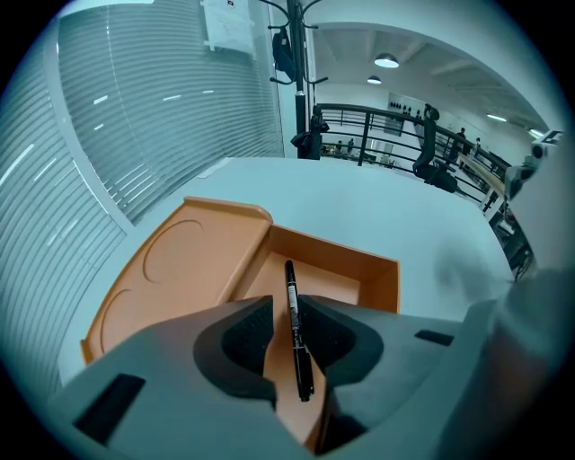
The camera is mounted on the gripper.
Q: For this image, determine the depth of pixel <306, 340>. Give it in mm.
A: 83 millimetres.
Q: Need the closer of pixel <265, 247> and pixel <368, 262> to the camera.
A: Pixel <368, 262>.
Q: Estimate the camera's range to pixel <169, 279>. Give it in mm.
A: 96 millimetres.
Q: Give me the depth of the orange box at pixel <337, 254>. Give it in mm.
A: 129 millimetres.
Q: Please report the distance between the lens and pixel <185, 278>. Give it in mm.
A: 98 millimetres.
